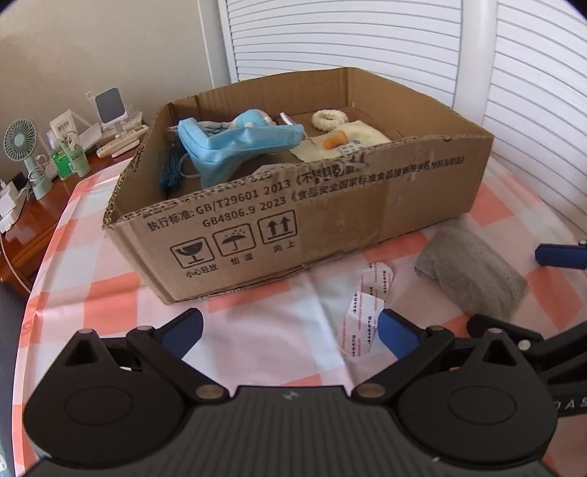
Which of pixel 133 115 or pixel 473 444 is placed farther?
pixel 133 115

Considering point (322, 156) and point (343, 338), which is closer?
point (343, 338)

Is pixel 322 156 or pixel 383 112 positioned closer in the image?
pixel 322 156

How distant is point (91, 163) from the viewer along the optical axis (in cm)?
51.0

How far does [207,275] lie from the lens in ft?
0.519

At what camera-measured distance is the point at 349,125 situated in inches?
10.71

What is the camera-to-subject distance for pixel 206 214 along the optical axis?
12.7cm

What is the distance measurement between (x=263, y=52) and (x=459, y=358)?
2.643 feet

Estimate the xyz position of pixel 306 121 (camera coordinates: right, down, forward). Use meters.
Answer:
(0.020, -0.159, 0.322)

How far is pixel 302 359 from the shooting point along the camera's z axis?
14.3cm

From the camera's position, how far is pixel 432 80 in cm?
34.7

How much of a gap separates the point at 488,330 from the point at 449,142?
0.112 m

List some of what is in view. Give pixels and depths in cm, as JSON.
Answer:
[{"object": "plaster strip", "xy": [361, 322], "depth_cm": 15.3}]

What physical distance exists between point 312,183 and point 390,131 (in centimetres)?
20.2

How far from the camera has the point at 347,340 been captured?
14.7 cm

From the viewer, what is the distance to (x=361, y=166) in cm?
13.3

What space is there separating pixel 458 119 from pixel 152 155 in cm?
25.7

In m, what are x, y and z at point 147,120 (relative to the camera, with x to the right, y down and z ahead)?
(-0.472, -0.416, 0.747)
